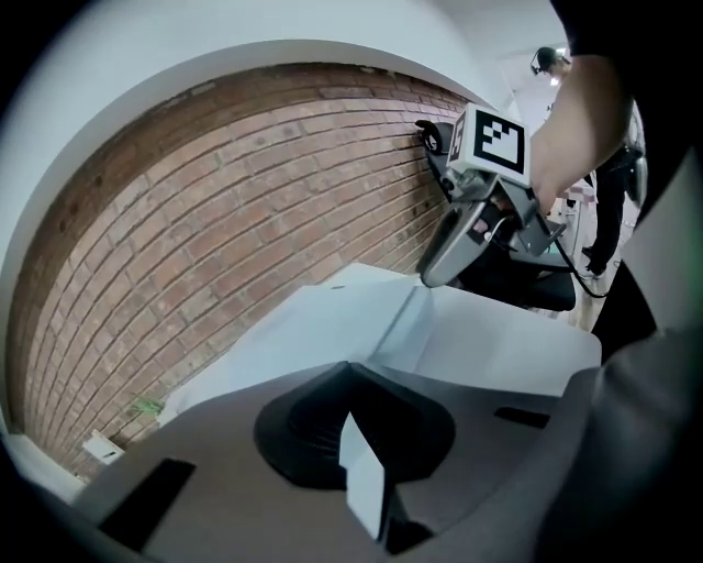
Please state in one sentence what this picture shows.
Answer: A wide-angle view from a gripper shows a person's arm with a second gripper device bearing a black-and-white marker cube, above a white surface beside a brick wall.
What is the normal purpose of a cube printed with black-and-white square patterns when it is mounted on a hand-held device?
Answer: It normally allows a camera to track the position and orientation of the device.
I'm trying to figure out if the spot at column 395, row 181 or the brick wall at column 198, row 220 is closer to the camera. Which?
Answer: brick wall at column 198, row 220
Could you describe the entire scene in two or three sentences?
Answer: The photograph is a strongly curved, wide-angle view over a grey and black gripper, with a white surface beyond it and a reddish-brown brick wall on the left. On the right, a person's arm extends to another gripper device fitted with a cube that carries a black-and-white square pattern. Another person in dark clothing is visible in the background on the far right.
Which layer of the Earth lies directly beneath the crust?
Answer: The mantle.
